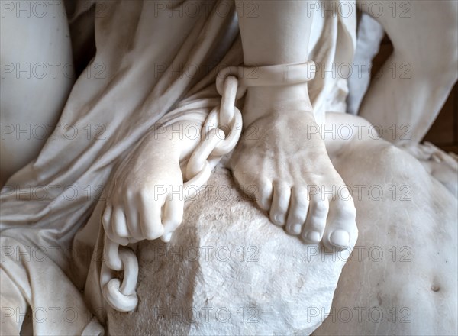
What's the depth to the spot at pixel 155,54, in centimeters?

around 124.3 centimeters

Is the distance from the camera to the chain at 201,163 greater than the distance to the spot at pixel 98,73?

no

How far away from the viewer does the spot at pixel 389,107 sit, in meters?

around 1.486 meters

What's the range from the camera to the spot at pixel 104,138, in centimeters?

around 122.5 centimeters

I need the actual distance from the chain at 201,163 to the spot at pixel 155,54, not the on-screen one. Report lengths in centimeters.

around 22.3 centimeters

